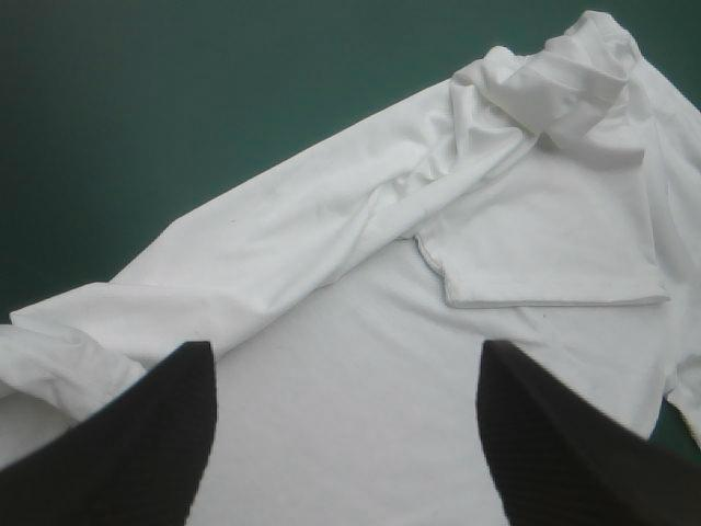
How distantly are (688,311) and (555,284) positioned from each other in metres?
0.12

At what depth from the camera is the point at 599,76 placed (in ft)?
1.39

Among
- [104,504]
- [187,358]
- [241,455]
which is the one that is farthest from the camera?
[241,455]

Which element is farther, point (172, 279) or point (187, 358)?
point (172, 279)

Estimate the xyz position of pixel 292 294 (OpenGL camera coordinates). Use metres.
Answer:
(-0.039, -0.043, -0.395)

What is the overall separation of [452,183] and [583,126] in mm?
124

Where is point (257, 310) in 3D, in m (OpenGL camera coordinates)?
(-0.063, -0.054, -0.388)

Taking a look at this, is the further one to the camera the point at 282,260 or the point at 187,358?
the point at 282,260

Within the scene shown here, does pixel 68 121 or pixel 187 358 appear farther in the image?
pixel 68 121

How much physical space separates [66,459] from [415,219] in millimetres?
371

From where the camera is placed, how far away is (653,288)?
448 millimetres

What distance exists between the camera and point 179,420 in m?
0.10

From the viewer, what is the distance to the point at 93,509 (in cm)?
6.5

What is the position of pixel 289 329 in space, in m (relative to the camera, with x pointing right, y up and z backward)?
(-0.041, -0.067, -0.390)

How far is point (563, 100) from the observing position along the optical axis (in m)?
0.44

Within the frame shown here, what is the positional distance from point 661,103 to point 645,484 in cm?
52.2

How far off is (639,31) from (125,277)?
51.3 cm

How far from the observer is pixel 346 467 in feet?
1.20

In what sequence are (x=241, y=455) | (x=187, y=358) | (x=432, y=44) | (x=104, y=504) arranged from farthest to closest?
(x=432, y=44)
(x=241, y=455)
(x=187, y=358)
(x=104, y=504)

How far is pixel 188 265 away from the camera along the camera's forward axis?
39.0 centimetres

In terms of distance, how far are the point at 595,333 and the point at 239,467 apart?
0.935 feet

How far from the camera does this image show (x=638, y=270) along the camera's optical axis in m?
0.45

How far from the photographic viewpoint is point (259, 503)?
0.35m
